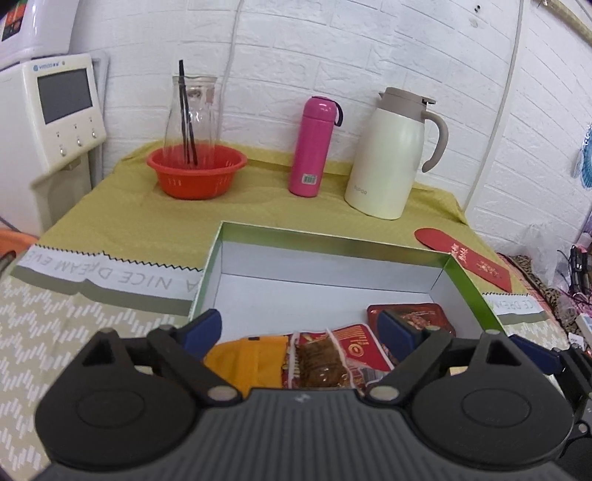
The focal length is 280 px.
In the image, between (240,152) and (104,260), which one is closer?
(104,260)

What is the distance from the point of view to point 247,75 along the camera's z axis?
471 mm

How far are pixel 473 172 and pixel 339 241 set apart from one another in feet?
1.886

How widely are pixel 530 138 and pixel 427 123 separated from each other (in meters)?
0.390

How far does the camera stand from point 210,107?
15.84 inches

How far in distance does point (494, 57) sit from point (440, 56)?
181 mm

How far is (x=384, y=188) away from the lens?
1.679 feet

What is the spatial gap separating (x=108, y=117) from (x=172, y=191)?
308 mm

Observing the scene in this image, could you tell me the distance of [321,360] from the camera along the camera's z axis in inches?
7.64

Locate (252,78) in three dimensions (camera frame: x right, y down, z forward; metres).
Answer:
(-0.105, -0.339, 0.476)

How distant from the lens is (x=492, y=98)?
0.513 meters

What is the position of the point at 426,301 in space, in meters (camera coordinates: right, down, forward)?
(0.160, 0.073, 0.332)

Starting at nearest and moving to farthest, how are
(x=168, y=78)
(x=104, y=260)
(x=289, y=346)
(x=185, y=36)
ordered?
1. (x=289, y=346)
2. (x=104, y=260)
3. (x=185, y=36)
4. (x=168, y=78)

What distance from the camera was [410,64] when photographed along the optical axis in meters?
0.475

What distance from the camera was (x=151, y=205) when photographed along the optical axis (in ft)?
1.300

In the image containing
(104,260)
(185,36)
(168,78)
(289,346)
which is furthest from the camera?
(168,78)

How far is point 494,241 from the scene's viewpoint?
0.769 meters

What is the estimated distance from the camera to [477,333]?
246 mm

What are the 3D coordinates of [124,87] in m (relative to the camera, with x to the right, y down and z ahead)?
(-0.396, -0.348, 0.434)

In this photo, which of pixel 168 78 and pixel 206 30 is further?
pixel 168 78

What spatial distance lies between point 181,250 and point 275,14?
48.0 cm

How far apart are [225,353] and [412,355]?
15.5 centimetres

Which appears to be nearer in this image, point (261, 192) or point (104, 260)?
point (104, 260)
